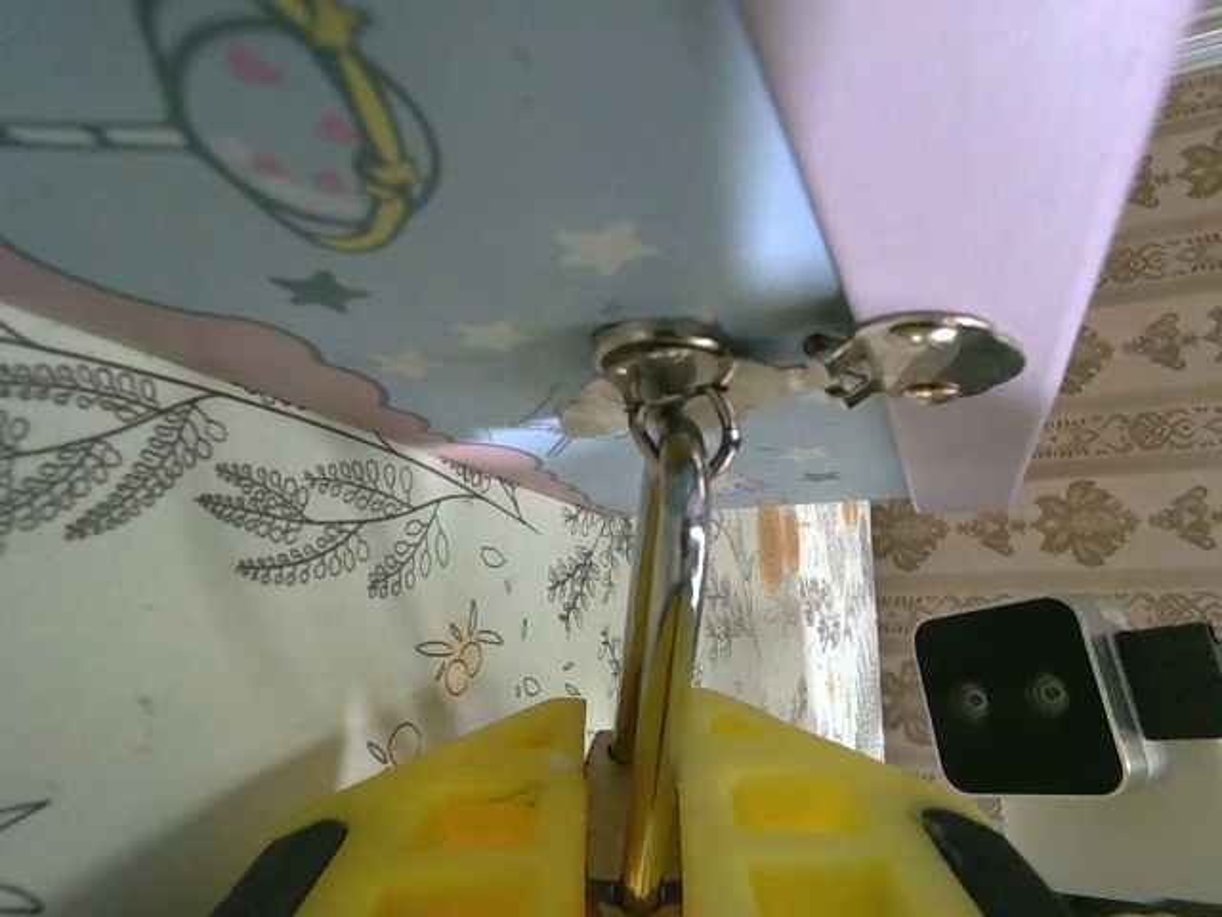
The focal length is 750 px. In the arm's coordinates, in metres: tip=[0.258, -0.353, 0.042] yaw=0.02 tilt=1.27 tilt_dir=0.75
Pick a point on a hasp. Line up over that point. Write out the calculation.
Hasp: pixel (661, 354)
Going straight down, the gripper lands at: (460, 725)
Gap right in the image ≈ -0.038 m, ignoring height (the point only appears right of the landing spot because of the viewpoint)
Gap up in the image ≈ 0.034 m
Image right, in the arm's axes = (cos(yaw), sin(yaw)) = (cos(0.02), sin(0.02)) = (1.000, 0.020)
Image up, in the arm's axes = (-sin(yaw), cos(yaw)) = (-0.020, 1.000)
Move = gap right · image right + gap up · image up = -0.038 · (1.000, 0.020) + 0.034 · (-0.020, 1.000) = (-0.039, 0.033) m
Goal = tip + move = (0.258, -0.353) + (-0.039, 0.033) = (0.219, -0.320) m
Length of the move = √((-0.039)² + 0.033²) = 0.051 m
Lined up to begin with (within 0.02 m)? 0.051 ≥ 0.02, so no
